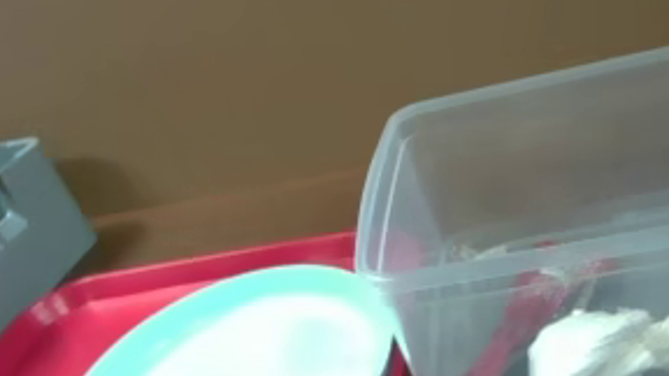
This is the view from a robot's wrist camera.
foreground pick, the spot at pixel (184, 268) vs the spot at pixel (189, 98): The spot at pixel (184, 268).
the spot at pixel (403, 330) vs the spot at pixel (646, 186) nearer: The spot at pixel (403, 330).
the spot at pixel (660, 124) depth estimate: 0.416 m.
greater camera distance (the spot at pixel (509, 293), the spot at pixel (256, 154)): The spot at pixel (256, 154).
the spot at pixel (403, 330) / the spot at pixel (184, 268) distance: 0.275 m.
